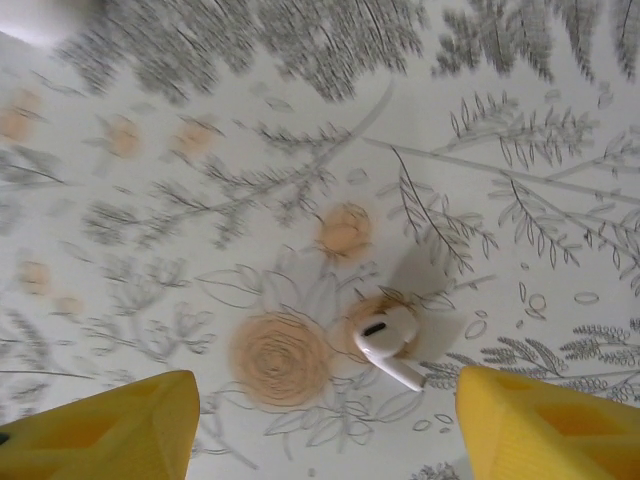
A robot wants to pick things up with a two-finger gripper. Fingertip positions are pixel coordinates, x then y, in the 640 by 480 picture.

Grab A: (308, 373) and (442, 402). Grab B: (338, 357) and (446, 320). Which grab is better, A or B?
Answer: B

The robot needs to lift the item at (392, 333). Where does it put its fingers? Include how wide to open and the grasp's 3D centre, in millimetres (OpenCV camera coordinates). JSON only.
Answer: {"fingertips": [[312, 320], [460, 352]], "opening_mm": 55, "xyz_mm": [23, 35, 142]}

